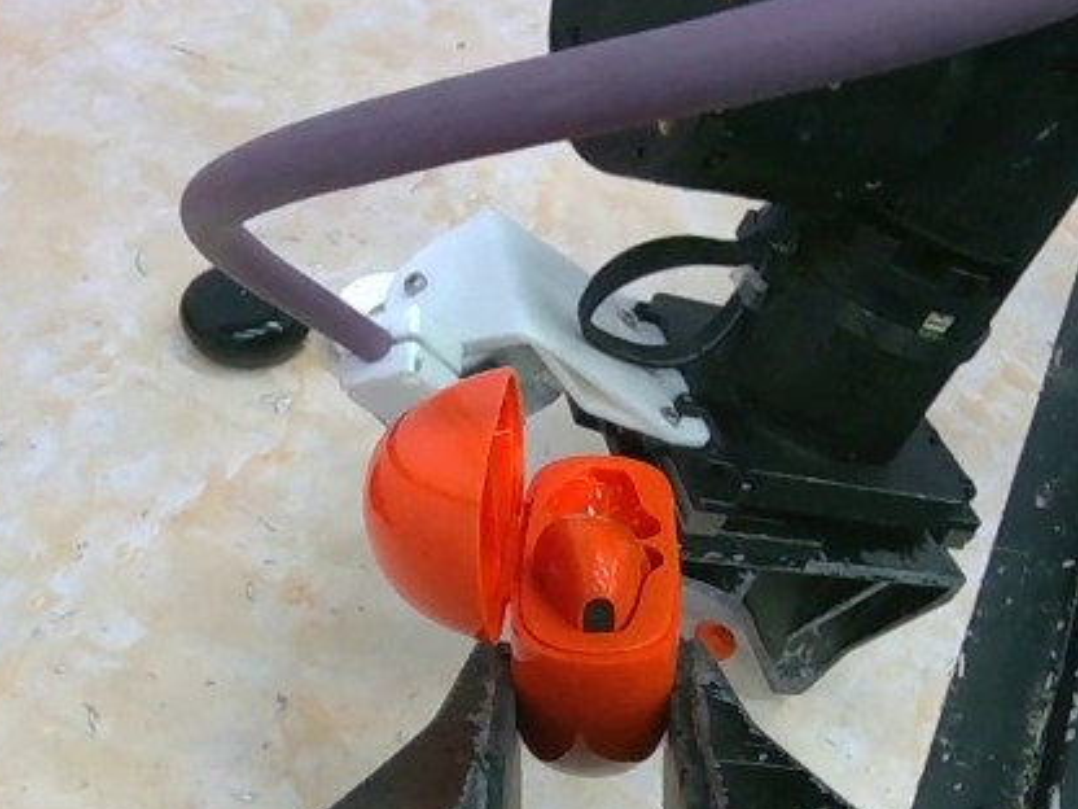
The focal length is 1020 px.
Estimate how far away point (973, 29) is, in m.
0.093
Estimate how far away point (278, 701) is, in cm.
30.9
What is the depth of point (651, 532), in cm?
13.2
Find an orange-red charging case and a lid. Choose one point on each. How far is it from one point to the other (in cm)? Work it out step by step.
Orange-red charging case: at (579, 558), depth ≈ 11.6 cm
Lid: at (447, 470), depth ≈ 11.3 cm
Gap across the image ≈ 1.8 cm
Depth gap = 11.6 − 11.3 = 0.3 cm
Total distance = √(gap across the image² + depth gap²) = √(1.8² + 0.3²) = 1.8 cm
